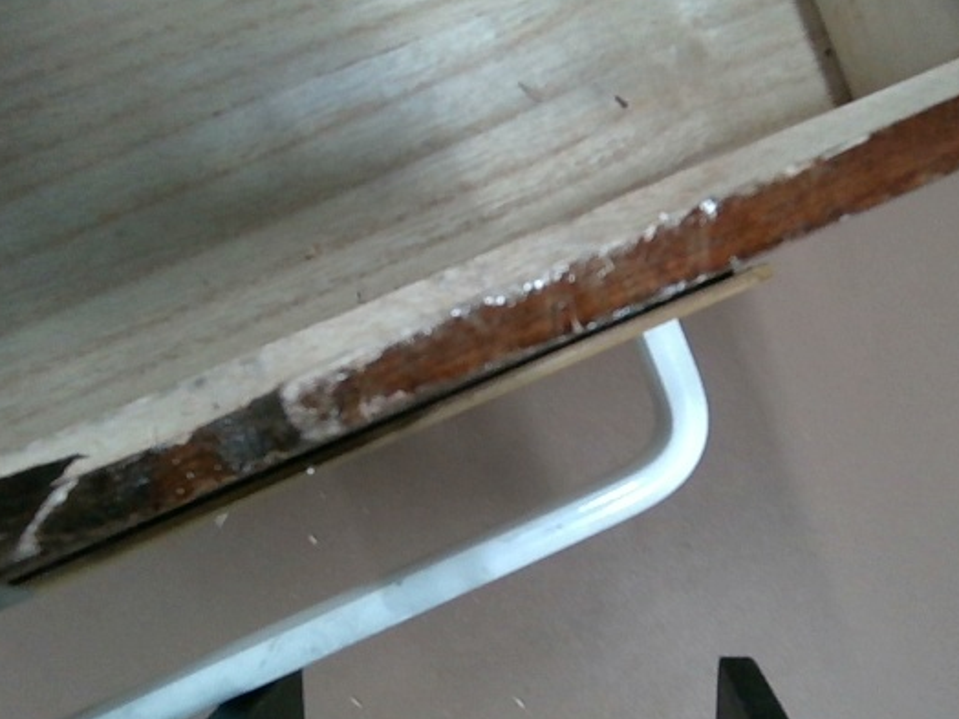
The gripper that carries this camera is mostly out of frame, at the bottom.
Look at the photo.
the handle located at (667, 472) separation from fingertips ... 66 mm
